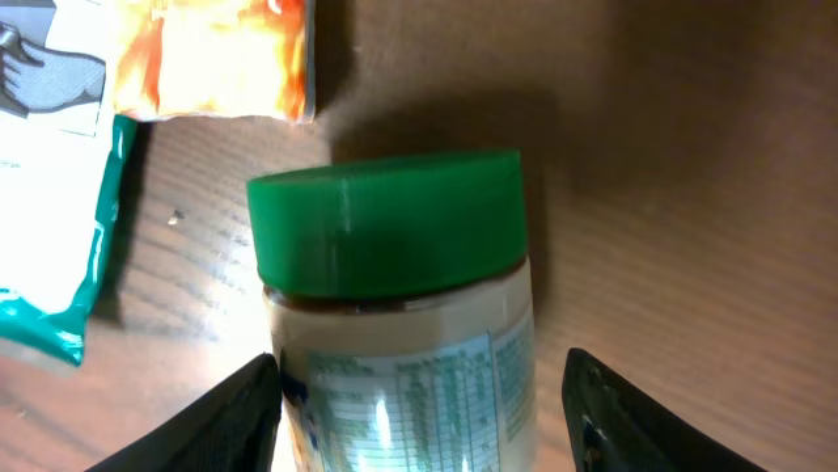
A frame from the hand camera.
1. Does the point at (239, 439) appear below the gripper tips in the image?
yes
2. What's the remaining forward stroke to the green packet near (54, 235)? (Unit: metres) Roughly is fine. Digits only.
0.05
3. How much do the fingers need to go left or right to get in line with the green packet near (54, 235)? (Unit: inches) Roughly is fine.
5 left
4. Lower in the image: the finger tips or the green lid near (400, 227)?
the finger tips
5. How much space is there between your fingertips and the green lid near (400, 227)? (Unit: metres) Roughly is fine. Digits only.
0.04
